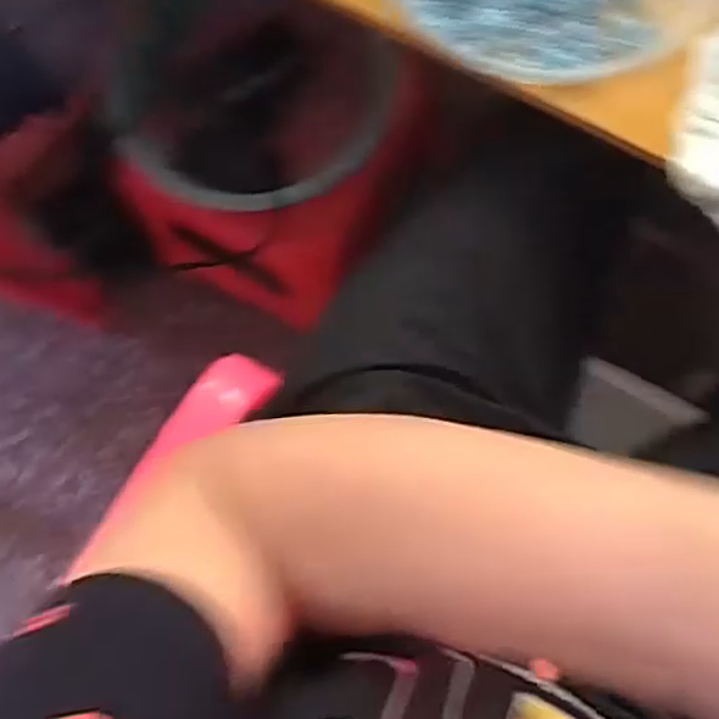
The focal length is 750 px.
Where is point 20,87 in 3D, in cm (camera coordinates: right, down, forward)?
(-27.5, -23.1, 62.9)

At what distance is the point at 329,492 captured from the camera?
0.271 meters

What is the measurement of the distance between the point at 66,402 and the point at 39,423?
45 millimetres

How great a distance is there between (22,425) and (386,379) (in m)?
0.670

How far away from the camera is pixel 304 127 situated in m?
0.681

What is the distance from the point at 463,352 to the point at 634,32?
0.233 m

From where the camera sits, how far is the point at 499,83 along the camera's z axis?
0.446 meters

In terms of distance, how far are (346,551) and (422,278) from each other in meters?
0.252

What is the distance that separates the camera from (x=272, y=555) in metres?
0.271

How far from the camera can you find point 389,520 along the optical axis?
0.261 metres

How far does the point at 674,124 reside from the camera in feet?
1.404

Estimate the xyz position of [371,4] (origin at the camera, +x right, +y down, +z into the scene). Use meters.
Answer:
(0.009, -0.227, 0.447)

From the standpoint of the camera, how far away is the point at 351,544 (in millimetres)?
265

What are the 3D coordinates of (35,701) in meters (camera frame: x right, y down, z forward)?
(-0.078, 0.081, 0.211)

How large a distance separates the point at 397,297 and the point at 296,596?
0.249 metres

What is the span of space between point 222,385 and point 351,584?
0.710ft

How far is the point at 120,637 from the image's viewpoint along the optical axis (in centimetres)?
23.4

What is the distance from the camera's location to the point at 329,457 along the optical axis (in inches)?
10.76
